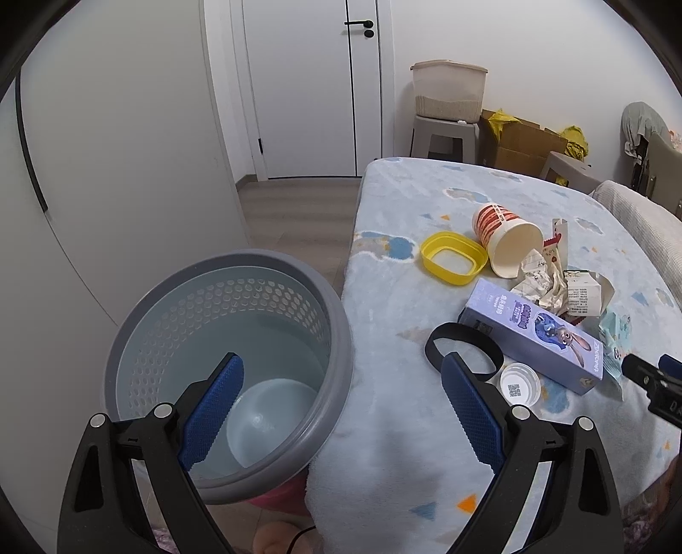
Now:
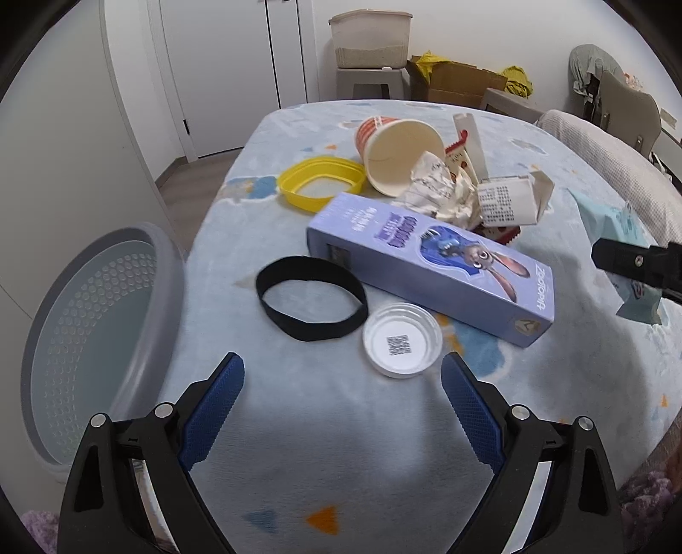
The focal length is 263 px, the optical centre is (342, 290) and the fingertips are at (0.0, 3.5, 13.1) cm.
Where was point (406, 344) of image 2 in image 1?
[518, 390]
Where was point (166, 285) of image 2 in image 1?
[344, 329]
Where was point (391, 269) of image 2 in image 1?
[516, 341]
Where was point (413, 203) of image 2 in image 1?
[527, 292]
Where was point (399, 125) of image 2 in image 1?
[519, 226]
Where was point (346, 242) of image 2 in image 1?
[492, 321]
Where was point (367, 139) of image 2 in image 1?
[492, 230]
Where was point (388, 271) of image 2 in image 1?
[514, 343]
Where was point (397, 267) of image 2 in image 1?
[520, 341]
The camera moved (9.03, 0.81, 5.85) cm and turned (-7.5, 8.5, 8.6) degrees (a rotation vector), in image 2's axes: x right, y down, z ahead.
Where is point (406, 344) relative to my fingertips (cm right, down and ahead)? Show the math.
Same point in image 1: (518, 390)
Lens distortion: too large to triangulate
Estimated depth ≈ 13.6 cm
Right of the camera = (x - centre x) * depth / focal length = (406 - 342) * 13.6 / 263 = 3.3 cm
Down from the camera = (y - centre y) * depth / focal length = (344 - 290) * 13.6 / 263 = 2.8 cm
From the fingertips = (right, down, depth) - fingertips = (3.3, 2.8, 13.6) - (0.0, 3.5, 13.1) = (3.3, -0.7, 0.5) cm
Is that point where the fingertips would close? maybe
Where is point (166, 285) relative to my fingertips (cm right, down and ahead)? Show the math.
Same point in image 1: (344, 329)
Lens distortion: too large to triangulate
Estimated depth ≈ 14.6 cm
Right of the camera ≈ -11.6 cm
Down from the camera ≈ -0.3 cm
From the fingertips = (right, down, depth) - fingertips = (-11.6, -0.3, 14.6) - (0.0, 3.5, 13.1) = (-11.6, -3.8, 1.5) cm
Is that point where the fingertips would close? no
